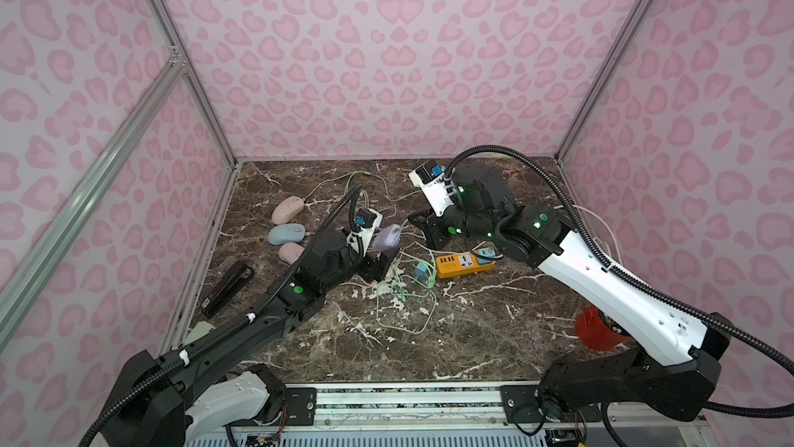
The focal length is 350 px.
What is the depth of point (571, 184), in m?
1.221
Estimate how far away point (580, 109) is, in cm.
111.5
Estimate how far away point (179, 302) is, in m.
0.962
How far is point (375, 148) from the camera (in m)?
1.244
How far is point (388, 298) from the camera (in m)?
0.913
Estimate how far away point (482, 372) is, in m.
0.797
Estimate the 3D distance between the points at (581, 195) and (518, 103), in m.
0.393
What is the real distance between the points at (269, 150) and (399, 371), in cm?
84.8
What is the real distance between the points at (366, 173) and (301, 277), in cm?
61.2
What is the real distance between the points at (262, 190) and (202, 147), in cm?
23.0
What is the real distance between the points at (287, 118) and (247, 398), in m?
0.807
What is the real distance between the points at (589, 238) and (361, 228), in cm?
36.8
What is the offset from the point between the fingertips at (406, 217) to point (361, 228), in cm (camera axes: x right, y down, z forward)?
-8.9, 1.7, -3.8
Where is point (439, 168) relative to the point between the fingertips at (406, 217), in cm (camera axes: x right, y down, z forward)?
4.6, -9.2, -11.7
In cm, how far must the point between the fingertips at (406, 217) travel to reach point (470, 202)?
19.5
